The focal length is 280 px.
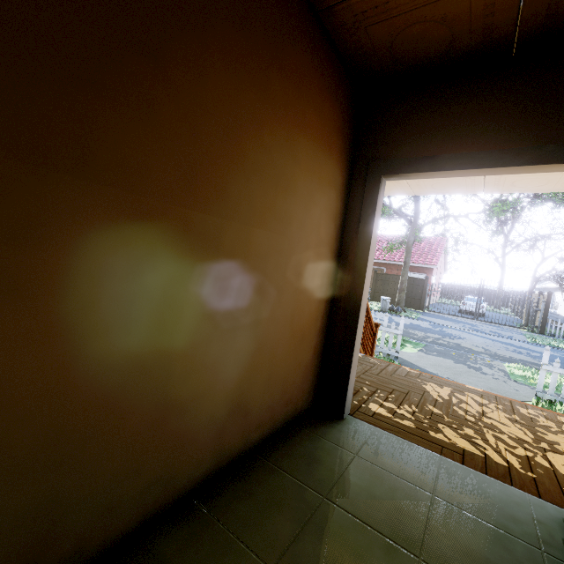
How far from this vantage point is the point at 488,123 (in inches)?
76.5

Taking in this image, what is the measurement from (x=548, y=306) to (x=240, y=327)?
22.6 m

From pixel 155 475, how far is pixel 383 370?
131 inches

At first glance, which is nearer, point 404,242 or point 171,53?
point 171,53

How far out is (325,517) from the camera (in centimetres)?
147

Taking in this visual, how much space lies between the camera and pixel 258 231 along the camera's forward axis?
157 cm

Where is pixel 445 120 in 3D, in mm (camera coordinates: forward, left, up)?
(2090, -1211, 1198)

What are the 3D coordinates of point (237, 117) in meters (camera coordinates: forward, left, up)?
(1.33, 0.21, 0.77)

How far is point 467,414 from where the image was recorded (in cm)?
290

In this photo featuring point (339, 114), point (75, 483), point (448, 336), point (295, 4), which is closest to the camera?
point (75, 483)

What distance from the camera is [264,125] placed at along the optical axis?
1.49 m

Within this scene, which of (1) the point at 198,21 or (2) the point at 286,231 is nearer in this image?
(1) the point at 198,21

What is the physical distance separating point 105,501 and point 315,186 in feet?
6.54

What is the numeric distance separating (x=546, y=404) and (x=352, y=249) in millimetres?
6314

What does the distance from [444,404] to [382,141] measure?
9.07 ft

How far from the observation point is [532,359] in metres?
10.6

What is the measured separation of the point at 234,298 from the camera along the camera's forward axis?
1497 mm

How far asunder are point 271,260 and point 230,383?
75 centimetres

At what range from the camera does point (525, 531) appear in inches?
61.2

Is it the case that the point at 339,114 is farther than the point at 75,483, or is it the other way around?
the point at 339,114

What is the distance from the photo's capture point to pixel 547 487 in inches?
76.5

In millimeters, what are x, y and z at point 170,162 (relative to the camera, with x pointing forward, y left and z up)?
(1091, 431, 462)

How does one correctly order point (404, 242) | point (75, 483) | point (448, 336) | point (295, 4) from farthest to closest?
1. point (404, 242)
2. point (448, 336)
3. point (295, 4)
4. point (75, 483)
